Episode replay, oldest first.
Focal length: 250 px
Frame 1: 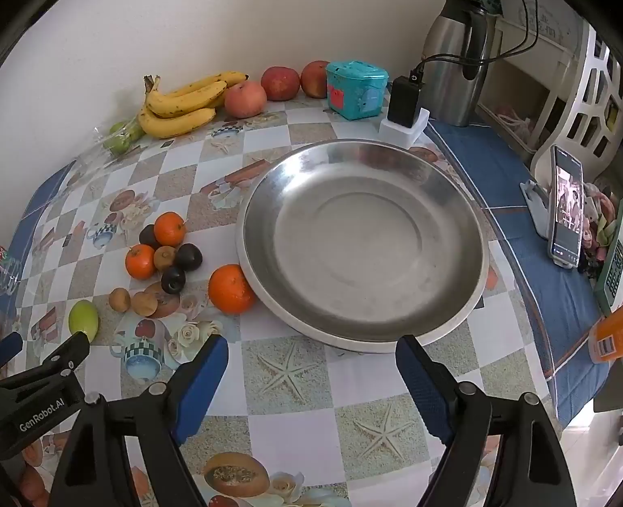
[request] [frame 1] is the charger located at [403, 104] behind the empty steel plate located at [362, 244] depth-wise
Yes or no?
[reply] yes
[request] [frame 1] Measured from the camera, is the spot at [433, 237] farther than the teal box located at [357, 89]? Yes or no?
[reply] no
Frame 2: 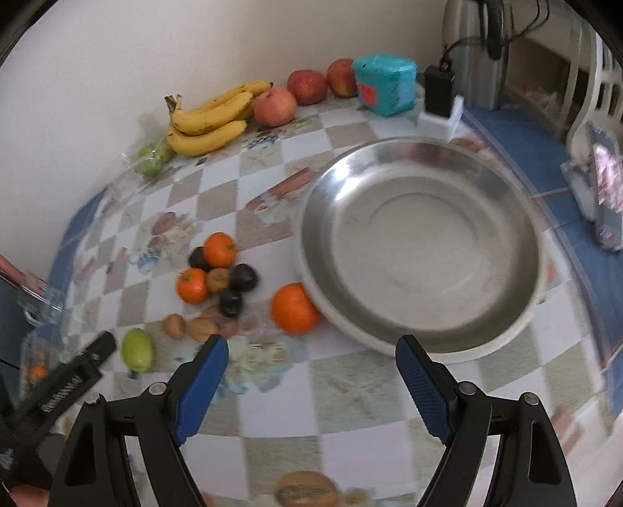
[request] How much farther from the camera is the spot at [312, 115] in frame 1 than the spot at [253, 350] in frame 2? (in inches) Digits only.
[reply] 6.5
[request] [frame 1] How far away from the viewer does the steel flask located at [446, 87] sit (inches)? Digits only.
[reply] 12.9
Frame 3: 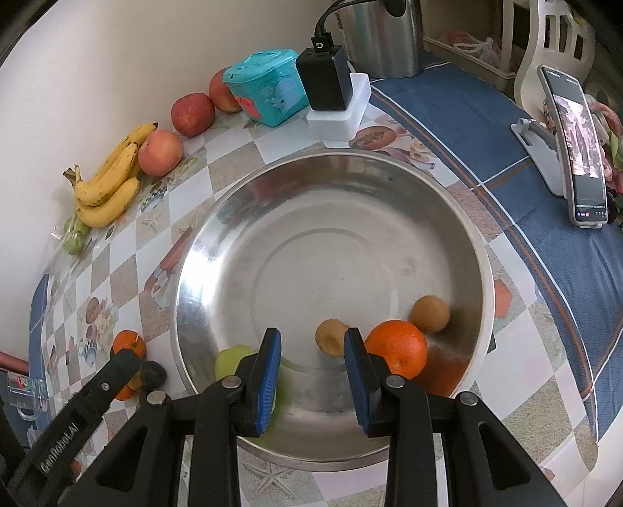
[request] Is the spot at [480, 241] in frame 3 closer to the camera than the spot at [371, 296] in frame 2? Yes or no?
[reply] yes
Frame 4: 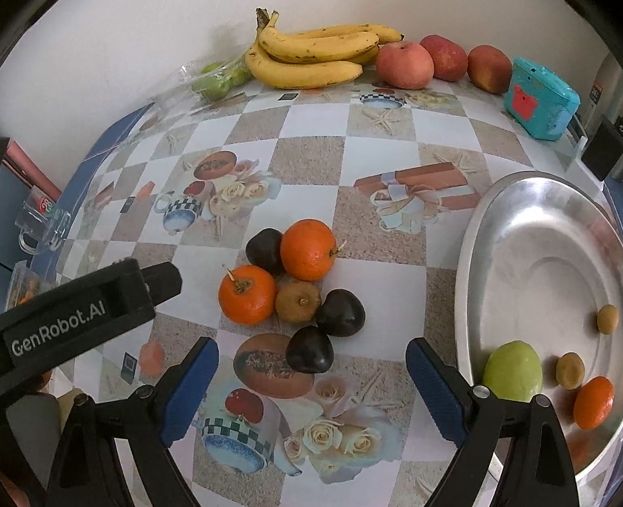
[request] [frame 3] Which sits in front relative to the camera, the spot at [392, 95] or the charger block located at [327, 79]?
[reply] charger block located at [327, 79]
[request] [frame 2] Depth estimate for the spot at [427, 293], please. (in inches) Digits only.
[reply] 7.4
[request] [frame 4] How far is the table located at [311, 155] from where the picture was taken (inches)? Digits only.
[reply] 8.2
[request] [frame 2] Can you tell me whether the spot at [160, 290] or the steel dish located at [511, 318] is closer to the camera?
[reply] steel dish located at [511, 318]
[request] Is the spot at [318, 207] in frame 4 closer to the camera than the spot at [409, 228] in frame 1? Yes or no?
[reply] yes
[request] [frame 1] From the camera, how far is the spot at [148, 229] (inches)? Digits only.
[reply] 9.0
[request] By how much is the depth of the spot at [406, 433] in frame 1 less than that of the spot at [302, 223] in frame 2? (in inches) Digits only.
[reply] 2.9
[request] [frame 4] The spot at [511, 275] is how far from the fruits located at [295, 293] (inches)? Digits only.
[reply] 5.9
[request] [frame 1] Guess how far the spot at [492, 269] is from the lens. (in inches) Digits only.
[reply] 8.3
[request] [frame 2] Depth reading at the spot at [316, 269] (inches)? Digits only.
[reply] 7.7
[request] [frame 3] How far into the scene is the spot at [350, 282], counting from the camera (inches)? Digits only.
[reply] 7.1
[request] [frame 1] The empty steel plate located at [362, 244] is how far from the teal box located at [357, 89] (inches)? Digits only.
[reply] 9.6
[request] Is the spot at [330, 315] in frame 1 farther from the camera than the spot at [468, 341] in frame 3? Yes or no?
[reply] yes
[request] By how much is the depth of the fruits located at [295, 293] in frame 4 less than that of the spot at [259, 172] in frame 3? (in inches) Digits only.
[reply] 2.9
